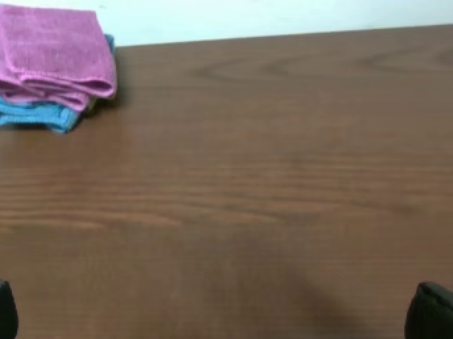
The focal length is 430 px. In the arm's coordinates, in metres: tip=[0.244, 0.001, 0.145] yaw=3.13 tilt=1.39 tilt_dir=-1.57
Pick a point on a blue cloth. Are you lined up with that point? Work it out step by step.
Blue cloth: at (3, 113)
Where the gripper would land, going straight down: below the picture
Error right in the picture ≈ -0.219 m
Error up in the picture ≈ 0.316 m
Picture right, in the arm's axes = (cos(yaw), sin(yaw)) = (cos(3.13), sin(3.13)) = (-1.000, 0.012)
Picture up, in the arm's axes = (-sin(yaw), cos(yaw)) = (-0.012, -1.000)
Move = error right × picture right + error up × picture up = -0.219 × (-1.000, 0.012) + 0.316 × (-0.012, -1.000) = (0.215, -0.319) m
Goal = tip + move = (0.244, 0.001) + (0.215, -0.319) = (0.459, -0.318) m
Distance to move = √(0.215² + (-0.319)²) = 0.385 m
Lined up (within 0.02 m)? 0.385 ≥ 0.02, so no
